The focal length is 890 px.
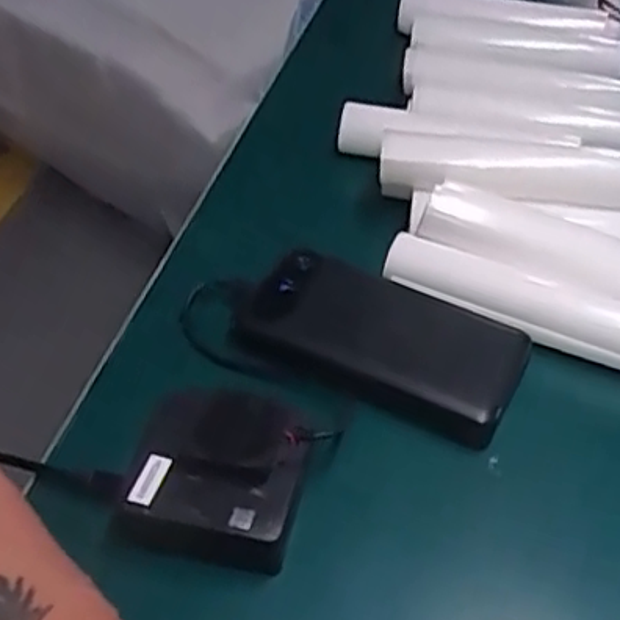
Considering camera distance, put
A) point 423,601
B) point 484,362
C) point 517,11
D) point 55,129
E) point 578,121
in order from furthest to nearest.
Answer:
point 55,129
point 517,11
point 578,121
point 484,362
point 423,601

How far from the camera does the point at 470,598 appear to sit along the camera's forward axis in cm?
40.9

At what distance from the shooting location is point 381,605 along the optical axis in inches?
16.09

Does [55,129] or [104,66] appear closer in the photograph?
[104,66]

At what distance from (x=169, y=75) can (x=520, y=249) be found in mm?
793

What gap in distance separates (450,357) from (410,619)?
0.464 feet

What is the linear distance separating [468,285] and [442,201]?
0.05 meters

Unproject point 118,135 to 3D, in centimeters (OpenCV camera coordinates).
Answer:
(-26.0, -23.8, 125.9)

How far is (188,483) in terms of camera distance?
406 mm

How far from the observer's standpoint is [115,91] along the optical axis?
1.18 meters

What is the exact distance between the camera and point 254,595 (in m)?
0.41

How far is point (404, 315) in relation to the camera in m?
0.50

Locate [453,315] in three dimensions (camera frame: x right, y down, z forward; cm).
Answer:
(8.1, 0.3, 50.1)

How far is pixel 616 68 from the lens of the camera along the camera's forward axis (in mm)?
628

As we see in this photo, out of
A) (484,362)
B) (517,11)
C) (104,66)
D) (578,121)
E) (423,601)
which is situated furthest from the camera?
(104,66)

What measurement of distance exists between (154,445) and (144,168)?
0.91 m

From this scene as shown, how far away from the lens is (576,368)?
0.50m

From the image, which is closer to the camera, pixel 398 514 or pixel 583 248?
pixel 398 514

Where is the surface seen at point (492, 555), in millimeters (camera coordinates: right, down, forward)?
(88, 118, 422)

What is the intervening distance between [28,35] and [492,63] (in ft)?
2.58

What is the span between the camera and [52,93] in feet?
4.23

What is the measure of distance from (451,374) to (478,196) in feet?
0.38

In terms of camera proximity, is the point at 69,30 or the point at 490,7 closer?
the point at 490,7
